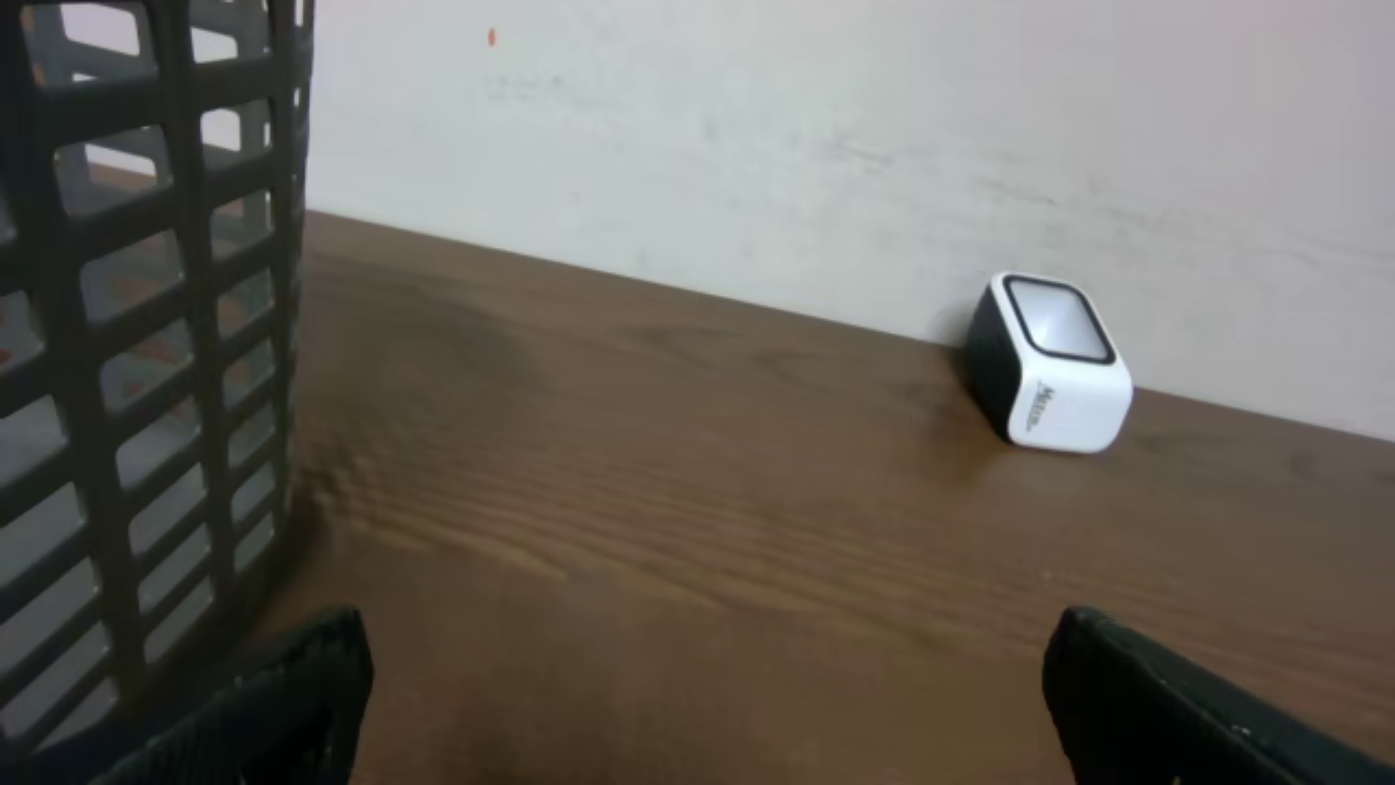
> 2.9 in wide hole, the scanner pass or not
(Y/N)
N
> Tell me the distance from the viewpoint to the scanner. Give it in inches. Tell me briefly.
Around 18.9 in.
